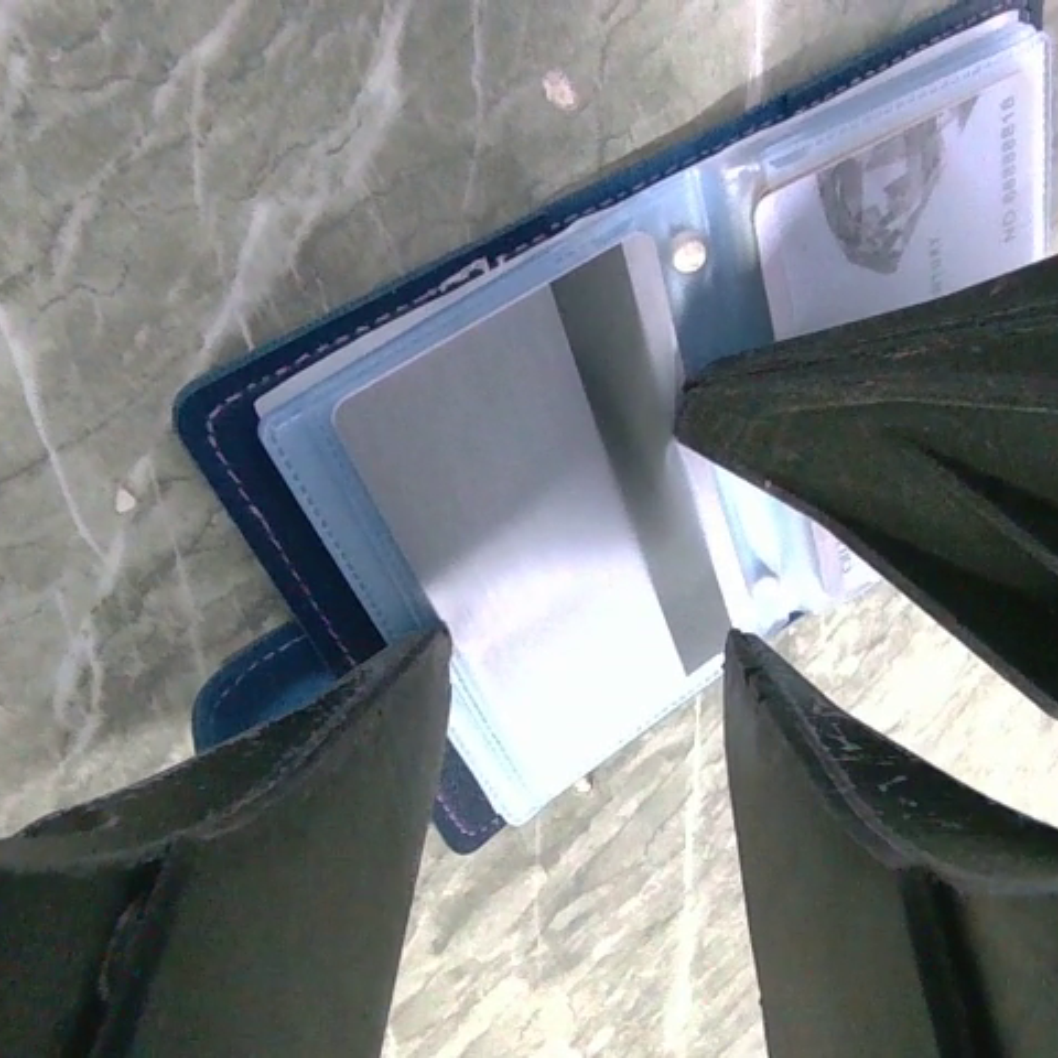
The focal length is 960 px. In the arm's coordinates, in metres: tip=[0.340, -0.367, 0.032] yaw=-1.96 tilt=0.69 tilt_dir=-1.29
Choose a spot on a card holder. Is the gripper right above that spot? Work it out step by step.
Card holder: at (452, 474)
Going straight down, the gripper lands at: (536, 606)
Error right in the picture: about -0.013 m
Error up in the picture: about 0.027 m
Picture right, in the arm's axes = (cos(yaw), sin(yaw)) = (cos(-1.96), sin(-1.96)) = (-0.379, -0.925)
Picture up, in the arm's axes = (-sin(yaw), cos(yaw)) = (0.925, -0.379)
Move = error right * picture right + error up * picture up = -0.013 * (-0.379, -0.925) + 0.027 * (0.925, -0.379) = (0.030, 0.002) m
New position = tip + move = (0.340, -0.367) + (0.030, 0.002) = (0.370, -0.365) m
Distance to move = sqrt(0.030^2 + 0.002^2) = 0.030 m
Lined up (within 0.02 m)? 0.030 >= 0.02, so no
